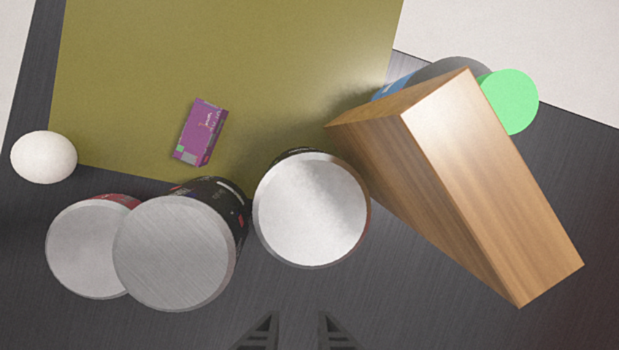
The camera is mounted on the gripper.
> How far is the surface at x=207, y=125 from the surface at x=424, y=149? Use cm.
approx. 20.9 cm
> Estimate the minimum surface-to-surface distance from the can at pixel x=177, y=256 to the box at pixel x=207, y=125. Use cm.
approx. 1.0 cm
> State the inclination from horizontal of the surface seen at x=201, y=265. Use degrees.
approx. 0 deg
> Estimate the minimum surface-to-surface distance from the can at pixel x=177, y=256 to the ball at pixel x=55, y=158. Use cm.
approx. 7.9 cm
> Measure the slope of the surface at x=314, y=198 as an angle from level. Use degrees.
approx. 0 deg
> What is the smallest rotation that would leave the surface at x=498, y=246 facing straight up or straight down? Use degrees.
approx. 0 deg
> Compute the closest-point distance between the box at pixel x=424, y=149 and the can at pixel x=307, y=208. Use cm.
approx. 0.8 cm
